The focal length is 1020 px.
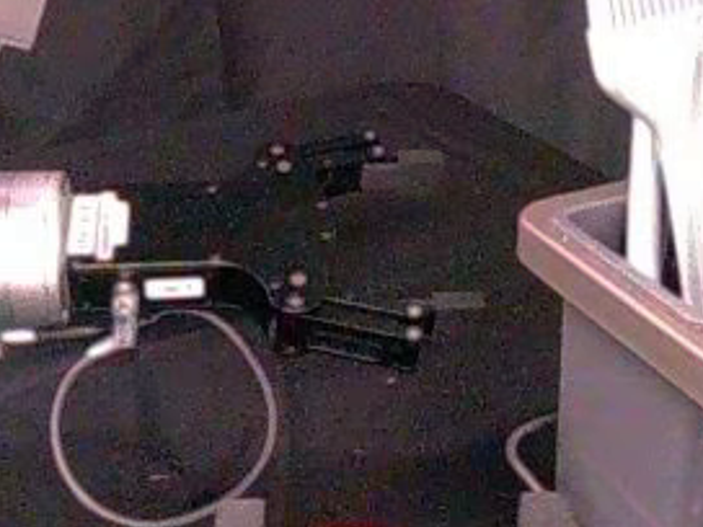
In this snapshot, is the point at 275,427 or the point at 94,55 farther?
the point at 94,55

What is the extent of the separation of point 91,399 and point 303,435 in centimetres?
10.3

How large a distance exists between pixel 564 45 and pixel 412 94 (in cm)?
14.4

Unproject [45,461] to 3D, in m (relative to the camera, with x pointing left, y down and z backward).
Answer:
(0.131, 0.084, -0.442)

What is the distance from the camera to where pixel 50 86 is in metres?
0.750

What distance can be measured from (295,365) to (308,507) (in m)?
0.097

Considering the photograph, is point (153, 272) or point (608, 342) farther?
point (153, 272)

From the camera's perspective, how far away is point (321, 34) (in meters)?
0.807

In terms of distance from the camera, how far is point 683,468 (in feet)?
0.838

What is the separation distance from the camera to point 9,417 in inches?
18.40

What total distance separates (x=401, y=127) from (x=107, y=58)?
22.7cm

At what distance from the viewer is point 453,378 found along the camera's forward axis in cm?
48.3

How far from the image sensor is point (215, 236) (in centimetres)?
36.8

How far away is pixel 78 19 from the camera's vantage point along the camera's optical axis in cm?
72.9

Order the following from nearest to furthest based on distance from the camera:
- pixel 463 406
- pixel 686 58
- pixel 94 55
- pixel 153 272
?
1. pixel 686 58
2. pixel 153 272
3. pixel 463 406
4. pixel 94 55

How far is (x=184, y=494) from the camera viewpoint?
420 millimetres

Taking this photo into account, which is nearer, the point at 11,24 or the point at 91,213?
the point at 11,24

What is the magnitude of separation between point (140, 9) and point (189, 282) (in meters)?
0.434

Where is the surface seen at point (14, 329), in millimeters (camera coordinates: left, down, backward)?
(121, 23, -364)

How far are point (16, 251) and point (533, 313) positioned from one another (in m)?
0.281

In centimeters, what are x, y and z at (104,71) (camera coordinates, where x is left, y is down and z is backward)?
(18.7, -14.6, -75.5)

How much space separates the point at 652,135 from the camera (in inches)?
9.98

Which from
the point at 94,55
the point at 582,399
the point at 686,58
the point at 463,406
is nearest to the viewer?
the point at 686,58
